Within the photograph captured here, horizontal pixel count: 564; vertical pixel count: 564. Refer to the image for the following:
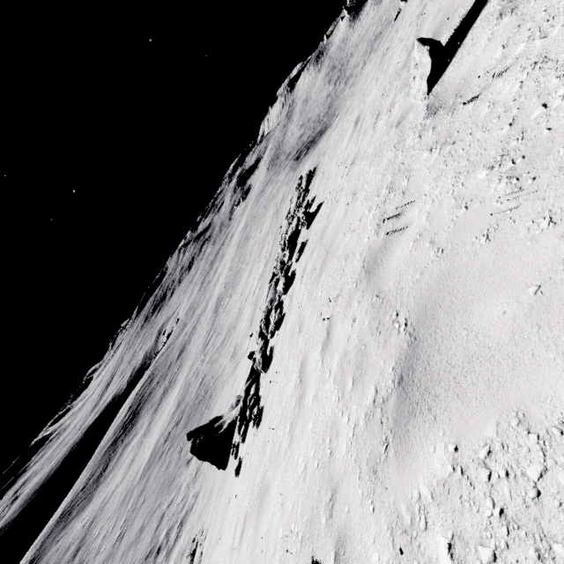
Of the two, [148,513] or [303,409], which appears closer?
[303,409]

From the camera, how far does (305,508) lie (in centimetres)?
294

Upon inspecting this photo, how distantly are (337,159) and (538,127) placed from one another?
9772 mm

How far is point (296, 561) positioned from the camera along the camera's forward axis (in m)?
2.74

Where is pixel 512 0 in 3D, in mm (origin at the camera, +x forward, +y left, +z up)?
(2834, -2316, 2830)

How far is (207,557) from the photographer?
9758 millimetres

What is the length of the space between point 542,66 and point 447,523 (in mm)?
2983

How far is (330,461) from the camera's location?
272 cm

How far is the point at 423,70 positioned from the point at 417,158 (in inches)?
64.7

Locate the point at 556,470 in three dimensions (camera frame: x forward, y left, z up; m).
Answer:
(1.04, -1.02, -0.70)

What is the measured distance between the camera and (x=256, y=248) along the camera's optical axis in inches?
1491

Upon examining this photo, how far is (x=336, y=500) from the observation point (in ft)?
7.80

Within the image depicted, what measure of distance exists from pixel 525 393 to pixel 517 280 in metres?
0.60

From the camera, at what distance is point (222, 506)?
9.79 m

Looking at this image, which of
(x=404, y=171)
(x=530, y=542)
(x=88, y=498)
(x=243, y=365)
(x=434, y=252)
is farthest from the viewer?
(x=88, y=498)

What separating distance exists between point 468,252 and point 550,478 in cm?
135

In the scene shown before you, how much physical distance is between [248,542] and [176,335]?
255 feet

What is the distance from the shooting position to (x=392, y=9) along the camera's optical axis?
182 ft

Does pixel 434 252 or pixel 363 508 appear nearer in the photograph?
pixel 363 508

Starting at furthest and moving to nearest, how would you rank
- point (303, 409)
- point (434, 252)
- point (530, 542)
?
point (303, 409) > point (434, 252) > point (530, 542)

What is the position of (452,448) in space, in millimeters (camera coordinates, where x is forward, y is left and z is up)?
(1475, -892, -873)

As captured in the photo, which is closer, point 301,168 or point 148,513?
point 148,513

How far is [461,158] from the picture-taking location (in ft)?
8.36
